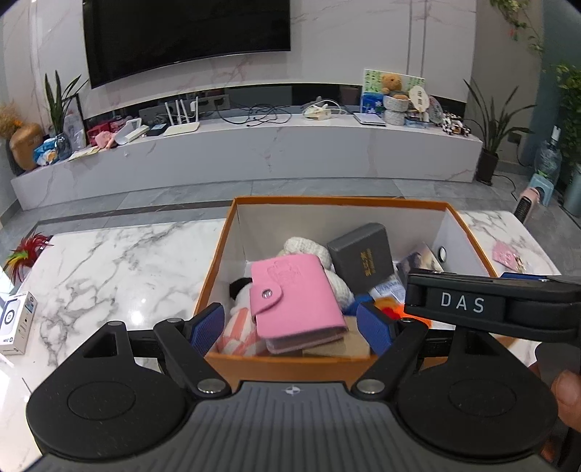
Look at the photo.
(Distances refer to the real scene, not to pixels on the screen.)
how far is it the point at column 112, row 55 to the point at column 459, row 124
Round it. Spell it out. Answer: two hundred eight centimetres
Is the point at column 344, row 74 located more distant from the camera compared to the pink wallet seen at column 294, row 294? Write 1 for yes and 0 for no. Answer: 1
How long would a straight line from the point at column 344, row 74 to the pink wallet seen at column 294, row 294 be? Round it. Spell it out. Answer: one hundred forty-eight centimetres
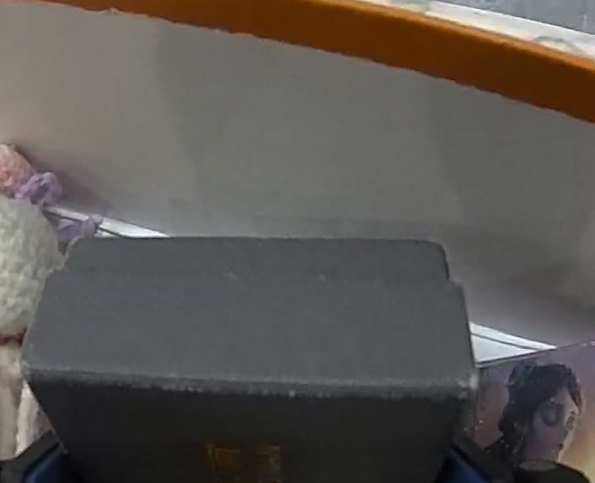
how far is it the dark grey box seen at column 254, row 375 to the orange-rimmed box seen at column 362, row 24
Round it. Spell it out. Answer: six centimetres
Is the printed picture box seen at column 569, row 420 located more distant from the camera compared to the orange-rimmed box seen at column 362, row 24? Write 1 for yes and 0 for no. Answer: 1
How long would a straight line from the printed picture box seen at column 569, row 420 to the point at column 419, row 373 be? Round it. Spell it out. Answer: eight centimetres
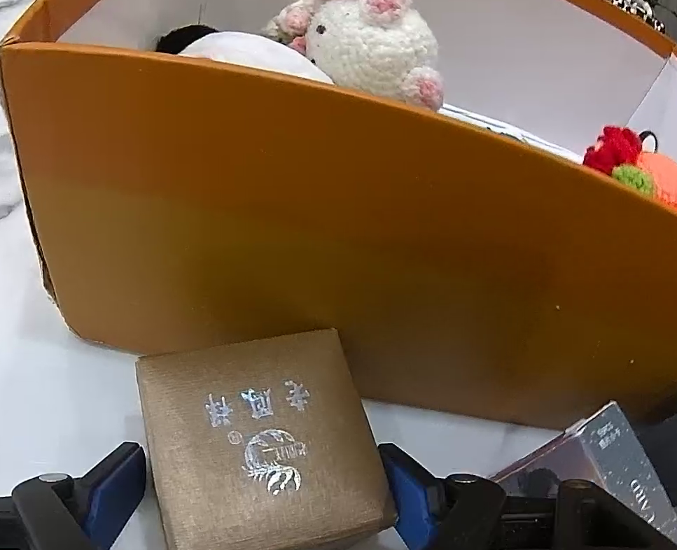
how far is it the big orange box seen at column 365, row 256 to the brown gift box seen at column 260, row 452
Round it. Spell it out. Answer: five centimetres
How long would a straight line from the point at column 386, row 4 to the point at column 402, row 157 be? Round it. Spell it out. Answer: eleven centimetres
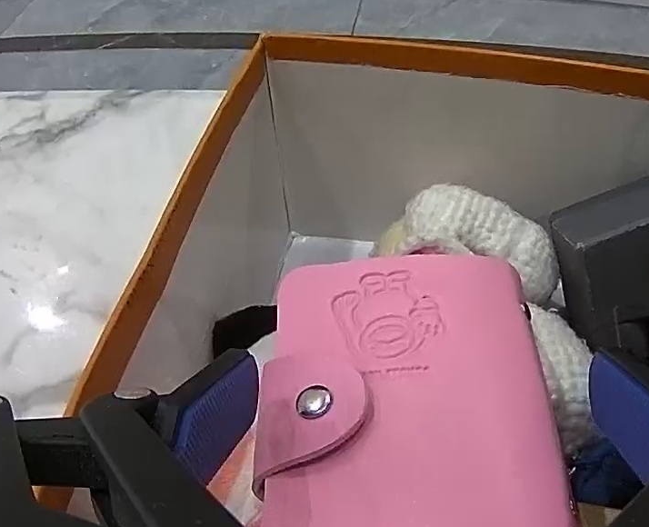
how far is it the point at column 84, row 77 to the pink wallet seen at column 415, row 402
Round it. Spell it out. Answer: one hundred seventeen centimetres
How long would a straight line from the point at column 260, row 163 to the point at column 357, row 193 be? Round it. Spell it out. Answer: five centimetres
